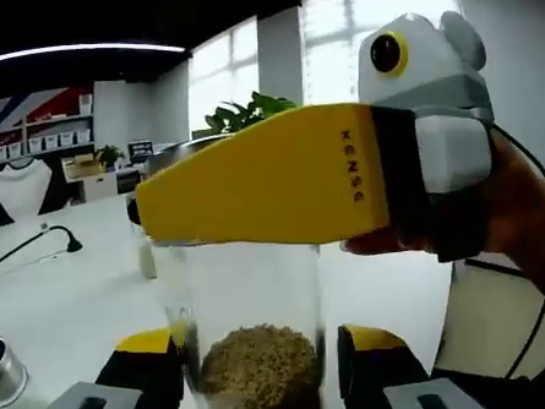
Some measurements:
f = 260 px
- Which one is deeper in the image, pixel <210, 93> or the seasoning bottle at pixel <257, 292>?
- Pixel <210, 93>.
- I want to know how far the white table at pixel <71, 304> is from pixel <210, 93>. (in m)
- Roughly 3.944 m.
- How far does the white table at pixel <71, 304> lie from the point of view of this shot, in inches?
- Roughly 10.0 in.
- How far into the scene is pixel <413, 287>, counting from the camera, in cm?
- Roughly 29.7 cm.
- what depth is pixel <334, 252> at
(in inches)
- Roughly 16.7 in.
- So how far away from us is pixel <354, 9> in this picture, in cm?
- Roughly 193.9 cm.
